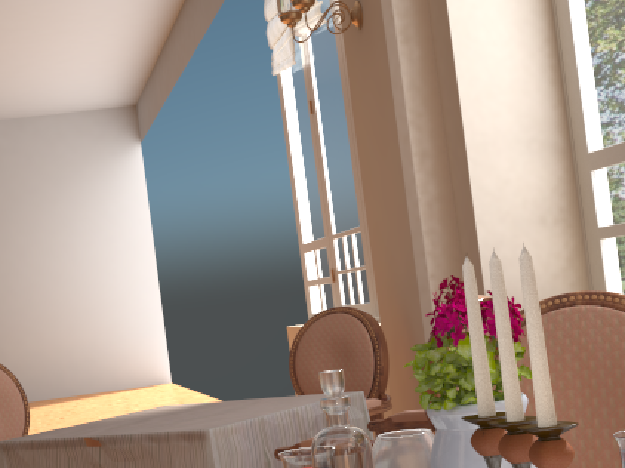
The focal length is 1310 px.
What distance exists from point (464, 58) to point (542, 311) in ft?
7.05

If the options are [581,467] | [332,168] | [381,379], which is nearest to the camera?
[581,467]

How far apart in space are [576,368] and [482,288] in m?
2.07

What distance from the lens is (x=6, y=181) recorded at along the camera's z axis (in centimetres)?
1827

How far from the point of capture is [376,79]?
464cm

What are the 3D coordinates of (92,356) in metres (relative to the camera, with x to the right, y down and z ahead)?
(-3.11, 1.73, 18.33)

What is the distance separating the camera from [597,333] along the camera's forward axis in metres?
2.22

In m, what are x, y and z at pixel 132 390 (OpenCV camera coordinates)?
(-2.48, 2.15, 17.90)

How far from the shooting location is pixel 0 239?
18.2m

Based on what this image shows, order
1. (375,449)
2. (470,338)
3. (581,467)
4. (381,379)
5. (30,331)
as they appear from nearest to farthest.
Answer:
(470,338) < (375,449) < (581,467) < (381,379) < (30,331)

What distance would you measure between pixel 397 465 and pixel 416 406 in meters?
3.24

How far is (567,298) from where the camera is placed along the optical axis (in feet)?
7.48

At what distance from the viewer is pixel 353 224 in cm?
722

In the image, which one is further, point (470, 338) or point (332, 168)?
point (332, 168)

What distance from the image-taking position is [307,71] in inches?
308

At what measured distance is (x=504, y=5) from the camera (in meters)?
4.35

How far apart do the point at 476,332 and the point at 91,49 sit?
13.7m

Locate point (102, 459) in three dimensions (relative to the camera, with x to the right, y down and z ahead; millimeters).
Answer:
(-567, 612, 3502)

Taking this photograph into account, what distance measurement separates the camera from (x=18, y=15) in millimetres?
12494

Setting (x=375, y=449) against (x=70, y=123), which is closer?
(x=375, y=449)

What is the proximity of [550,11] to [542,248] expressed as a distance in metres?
0.77

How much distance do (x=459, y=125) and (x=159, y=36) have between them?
34.2ft
